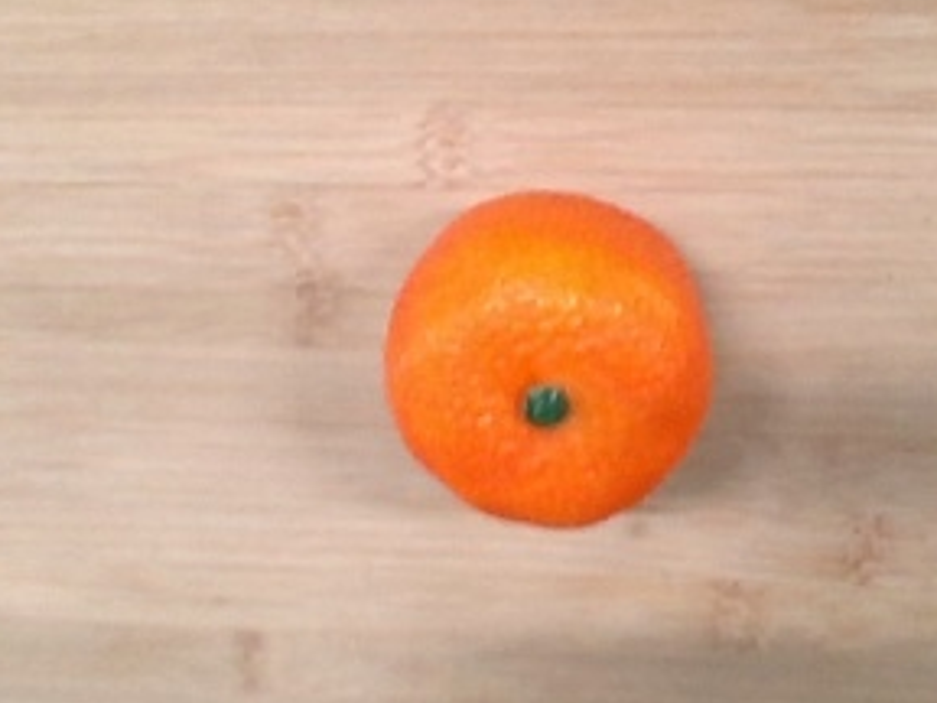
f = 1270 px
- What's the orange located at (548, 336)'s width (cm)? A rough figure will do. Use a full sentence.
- The width across the orange located at (548, 336) works out to 6 centimeters.
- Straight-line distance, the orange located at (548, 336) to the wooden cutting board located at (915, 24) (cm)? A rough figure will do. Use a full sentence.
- As the crow flies, the orange located at (548, 336) to the wooden cutting board located at (915, 24) is 11 centimeters.
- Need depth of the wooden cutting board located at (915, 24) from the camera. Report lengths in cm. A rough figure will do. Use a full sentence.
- Seen from the camera, the wooden cutting board located at (915, 24) lies at a depth of 27 centimeters.
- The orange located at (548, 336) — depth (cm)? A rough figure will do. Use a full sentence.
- The depth at the orange located at (548, 336) is 24 centimeters.
